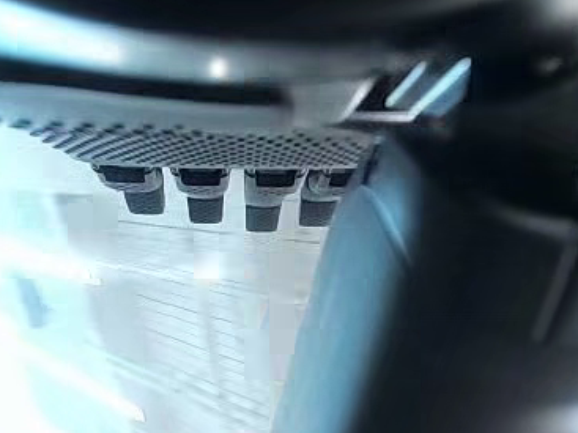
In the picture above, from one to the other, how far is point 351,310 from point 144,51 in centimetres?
3.3

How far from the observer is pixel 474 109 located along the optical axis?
49 mm

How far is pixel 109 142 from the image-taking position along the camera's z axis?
7.2 centimetres

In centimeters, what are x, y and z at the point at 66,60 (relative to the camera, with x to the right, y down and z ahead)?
(-2.2, -1.5, 4.6)

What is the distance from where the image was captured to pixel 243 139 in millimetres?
68

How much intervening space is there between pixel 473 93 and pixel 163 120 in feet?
0.116

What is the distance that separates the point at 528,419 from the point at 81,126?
63 mm

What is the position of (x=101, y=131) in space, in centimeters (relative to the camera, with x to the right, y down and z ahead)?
(-2.6, -1.2, 6.6)

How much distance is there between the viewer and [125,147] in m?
0.076

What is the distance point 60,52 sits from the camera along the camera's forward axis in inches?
1.79

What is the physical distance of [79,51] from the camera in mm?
45

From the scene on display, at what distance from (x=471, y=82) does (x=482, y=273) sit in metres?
0.019

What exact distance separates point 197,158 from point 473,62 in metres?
0.046

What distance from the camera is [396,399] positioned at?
4.6cm

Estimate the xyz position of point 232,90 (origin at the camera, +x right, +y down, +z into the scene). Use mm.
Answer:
(-6, -13, 50)

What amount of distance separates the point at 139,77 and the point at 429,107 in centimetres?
3.1

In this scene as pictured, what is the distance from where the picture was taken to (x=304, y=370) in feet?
0.197

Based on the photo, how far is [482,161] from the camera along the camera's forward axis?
1.81 inches
